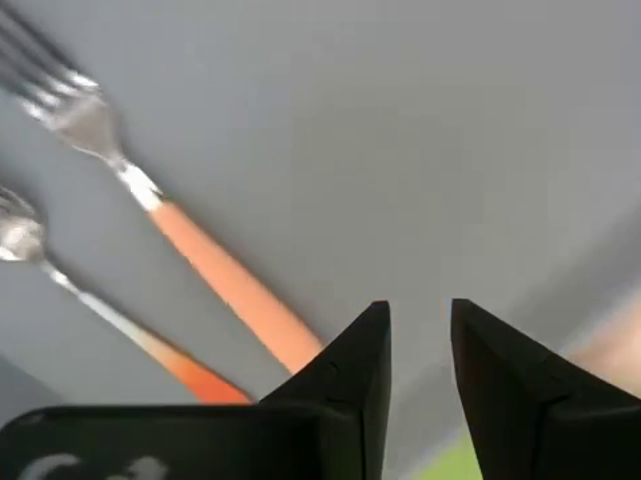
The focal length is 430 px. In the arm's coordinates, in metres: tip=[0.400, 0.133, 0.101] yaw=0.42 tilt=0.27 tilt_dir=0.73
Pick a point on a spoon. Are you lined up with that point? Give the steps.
Spoon: pixel (3, 230)
Going straight down, the gripper lands at: (346, 229)
Error right in the picture ≈ -0.140 m
Error up in the picture ≈ 0.009 m
Picture right, in the arm's axes = (cos(yaw), sin(yaw)) = (cos(0.42), sin(0.42)) = (0.913, 0.408)
Picture up, in the arm's axes = (-sin(yaw), cos(yaw)) = (-0.408, 0.913)
Move = error right · picture right + error up · picture up = -0.140 · (0.913, 0.408) + 0.009 · (-0.408, 0.913) = (-0.131, -0.049) m
Target = tip + move = (0.400, 0.133) + (-0.131, -0.049) = (0.269, 0.084) m
Length of the move = √((-0.131)² + (-0.049)²) = 0.140 m
Lined up (within 0.02 m)? 0.140 ≥ 0.02, so no
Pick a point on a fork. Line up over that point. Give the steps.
Fork: pixel (203, 254)
Going straight down, the gripper lands at: (346, 229)
Error right in the picture ≈ -0.064 m
Error up in the picture ≈ -0.005 m
Picture right, in the arm's axes = (cos(yaw), sin(yaw)) = (cos(0.42), sin(0.42)) = (0.913, 0.408)
Picture up, in the arm's axes = (-sin(yaw), cos(yaw)) = (-0.408, 0.913)
Move = error right · picture right + error up · picture up = -0.064 · (0.913, 0.408) + (-0.005) · (-0.408, 0.913) = (-0.056, -0.031) m
Target = tip + move = (0.400, 0.133) + (-0.056, -0.031) = (0.344, 0.102) m
Length of the move = √((-0.056)² + (-0.031)²) = 0.064 m
Lined up already (within 0.02 m)? 0.064 ≥ 0.02, so no
